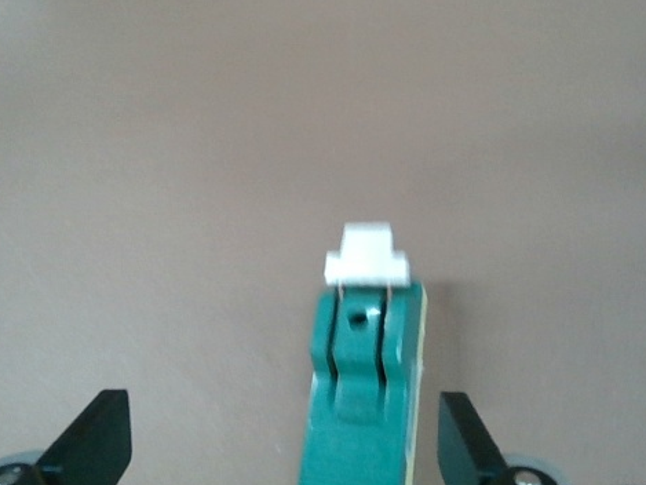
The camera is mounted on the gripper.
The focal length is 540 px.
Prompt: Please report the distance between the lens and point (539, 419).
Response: about 24.2 cm

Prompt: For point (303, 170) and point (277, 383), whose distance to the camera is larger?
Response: point (303, 170)

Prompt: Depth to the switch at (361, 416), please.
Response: about 23.2 cm

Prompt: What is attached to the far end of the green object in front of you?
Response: A white piece

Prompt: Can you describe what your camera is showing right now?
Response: I see a teal-green plastic object with a white piece at its far end, sitting against a plain beige-grey surface. It reaches in from the bottom edge of the picture, between the two dark tips of my gripper. The picture is a little blurry, and the rest of the surface looks empty.

